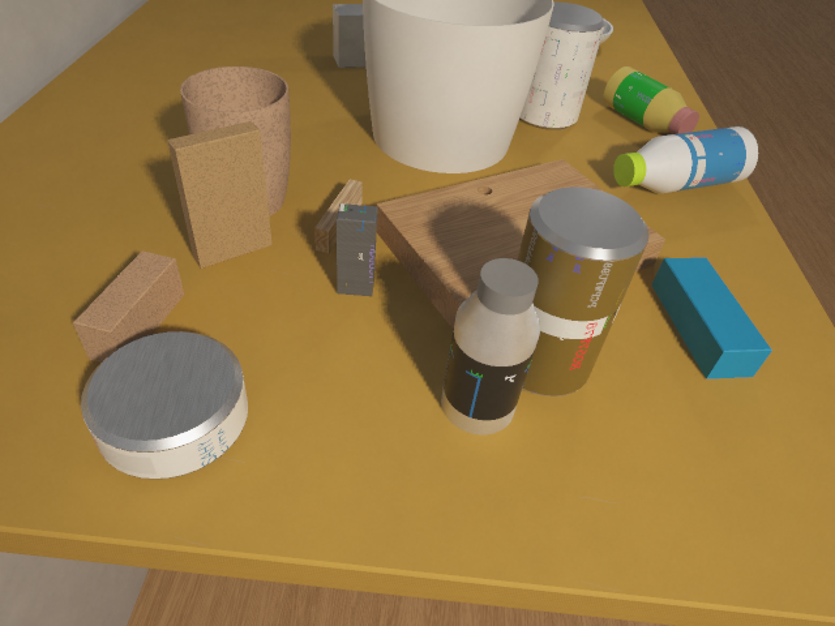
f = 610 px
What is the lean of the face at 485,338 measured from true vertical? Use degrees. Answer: 26 degrees
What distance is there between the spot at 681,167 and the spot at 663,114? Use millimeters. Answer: 129 mm
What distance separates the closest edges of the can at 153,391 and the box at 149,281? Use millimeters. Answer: 12 mm
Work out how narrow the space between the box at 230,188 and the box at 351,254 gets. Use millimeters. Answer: 66 mm
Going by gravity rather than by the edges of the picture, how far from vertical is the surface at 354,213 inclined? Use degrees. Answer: 89 degrees
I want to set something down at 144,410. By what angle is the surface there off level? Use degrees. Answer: 0 degrees
